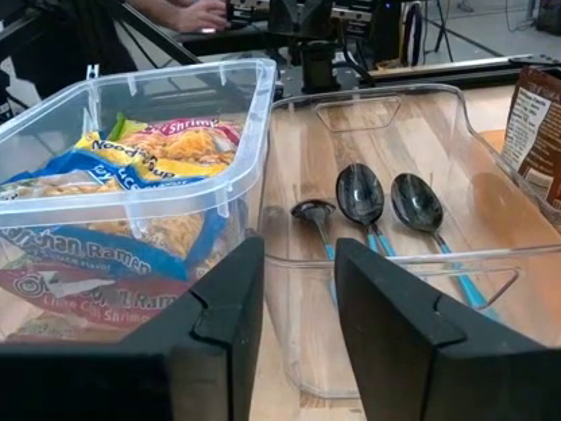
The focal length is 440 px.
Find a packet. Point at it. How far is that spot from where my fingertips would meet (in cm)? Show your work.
Where the fingertips would meet: at (302, 254), depth ≈ 10.9 cm
Packet: at (550, 104), depth ≈ 31.7 cm
Ahead = object depth - fingertip depth = 31.7 - 10.9 = 20.8 cm
Right of the fingertips ≈ 20.2 cm
Down from the fingertips ≈ -7.4 cm
Total distance = √(ahead² + right² + down²) = √(20.8² + 20.2² + (-7.4)²) = 29.9 cm
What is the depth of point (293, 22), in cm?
48.6
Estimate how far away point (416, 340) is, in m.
0.063
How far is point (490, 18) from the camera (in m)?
4.634
